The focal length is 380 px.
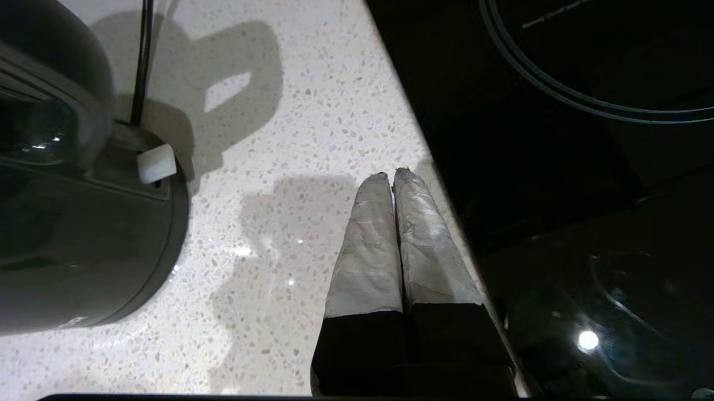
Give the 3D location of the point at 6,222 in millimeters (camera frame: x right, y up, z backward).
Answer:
(-139, -9, -147)

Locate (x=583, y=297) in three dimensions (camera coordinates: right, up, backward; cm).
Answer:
(11.3, -4.8, -18.4)

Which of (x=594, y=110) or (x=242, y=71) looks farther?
(x=242, y=71)

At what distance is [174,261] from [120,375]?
7.6cm

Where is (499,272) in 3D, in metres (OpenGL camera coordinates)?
(0.074, -0.038, -0.194)

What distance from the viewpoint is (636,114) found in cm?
19.6

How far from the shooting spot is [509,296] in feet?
0.626

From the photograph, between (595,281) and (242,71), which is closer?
(595,281)

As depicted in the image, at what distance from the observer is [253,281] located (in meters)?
0.225

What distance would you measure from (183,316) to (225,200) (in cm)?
7.6

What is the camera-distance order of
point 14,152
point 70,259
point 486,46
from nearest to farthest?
point 14,152 < point 70,259 < point 486,46

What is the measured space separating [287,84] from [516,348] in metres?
0.207

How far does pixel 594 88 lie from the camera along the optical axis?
0.204 metres

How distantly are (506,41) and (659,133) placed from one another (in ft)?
0.310

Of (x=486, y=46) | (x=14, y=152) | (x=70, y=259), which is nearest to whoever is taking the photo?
(x=14, y=152)

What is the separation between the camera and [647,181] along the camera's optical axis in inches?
7.39

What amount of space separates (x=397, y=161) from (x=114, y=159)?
0.154m

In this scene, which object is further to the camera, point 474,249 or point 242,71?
point 242,71

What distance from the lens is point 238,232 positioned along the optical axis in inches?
9.19

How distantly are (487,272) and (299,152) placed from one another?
0.430 feet

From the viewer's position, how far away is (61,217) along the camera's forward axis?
0.550ft

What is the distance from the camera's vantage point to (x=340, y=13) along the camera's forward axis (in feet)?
0.820

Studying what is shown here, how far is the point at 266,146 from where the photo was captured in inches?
9.55
